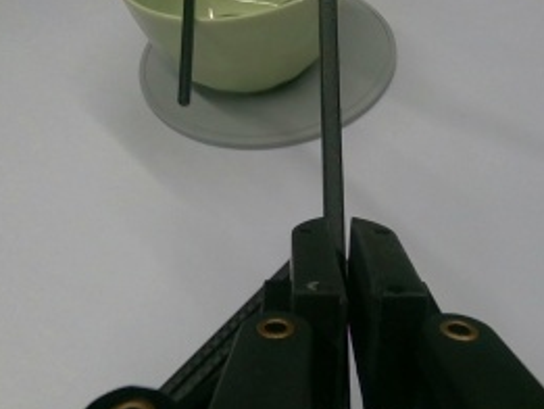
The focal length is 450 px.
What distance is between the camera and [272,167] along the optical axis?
0.787 feet

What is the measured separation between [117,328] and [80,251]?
0.047 meters

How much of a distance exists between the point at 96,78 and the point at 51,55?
0.155 ft

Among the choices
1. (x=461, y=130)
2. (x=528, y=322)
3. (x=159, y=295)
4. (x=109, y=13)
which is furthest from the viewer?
(x=109, y=13)

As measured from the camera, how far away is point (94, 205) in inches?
9.35

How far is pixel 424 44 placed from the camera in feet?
0.941

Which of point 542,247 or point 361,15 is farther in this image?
point 361,15

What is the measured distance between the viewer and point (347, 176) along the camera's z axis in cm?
23.1

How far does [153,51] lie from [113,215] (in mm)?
125

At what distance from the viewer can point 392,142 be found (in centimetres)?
24.2

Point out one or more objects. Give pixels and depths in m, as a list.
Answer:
- bowl (215, 34): 0.206 m

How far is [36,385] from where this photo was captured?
0.186 metres

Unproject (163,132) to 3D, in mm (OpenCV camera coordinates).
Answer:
(-61, -41, 263)

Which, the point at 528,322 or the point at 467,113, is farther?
the point at 467,113

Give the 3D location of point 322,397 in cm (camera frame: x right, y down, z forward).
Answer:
(0.9, 3.3, 7.6)

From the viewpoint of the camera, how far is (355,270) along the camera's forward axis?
0.290 ft

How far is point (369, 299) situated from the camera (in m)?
0.074

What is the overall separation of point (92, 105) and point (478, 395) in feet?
0.916
